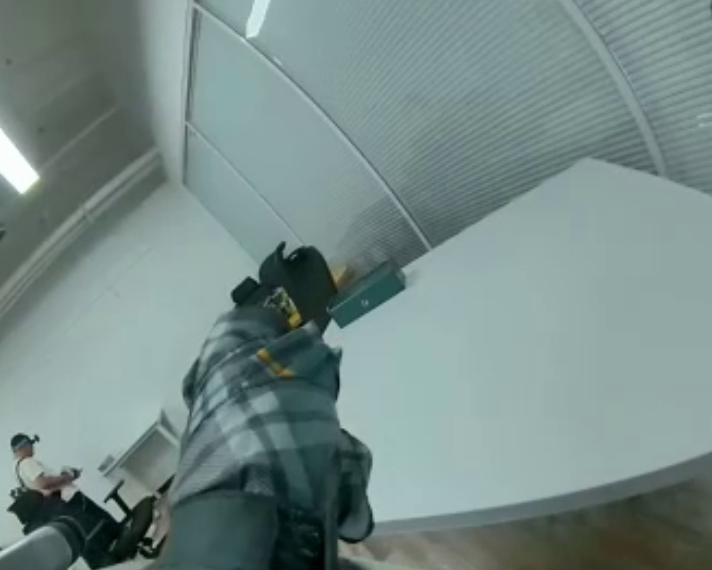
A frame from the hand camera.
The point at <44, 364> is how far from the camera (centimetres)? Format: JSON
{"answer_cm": 225.9}
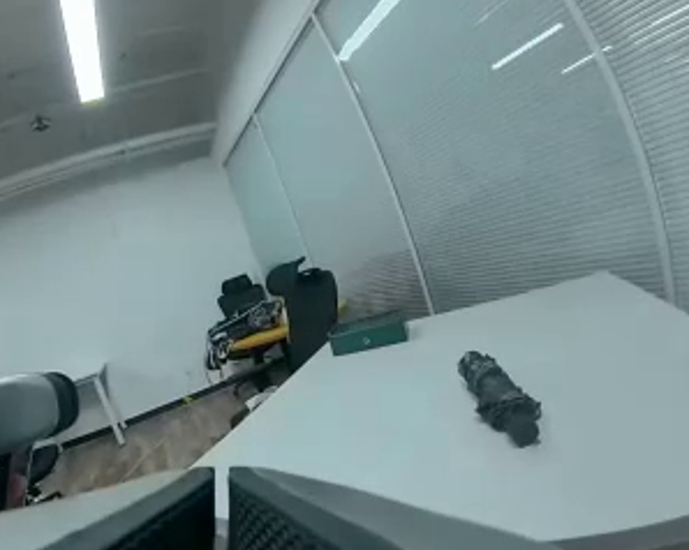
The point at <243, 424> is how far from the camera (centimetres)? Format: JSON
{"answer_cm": 79.3}
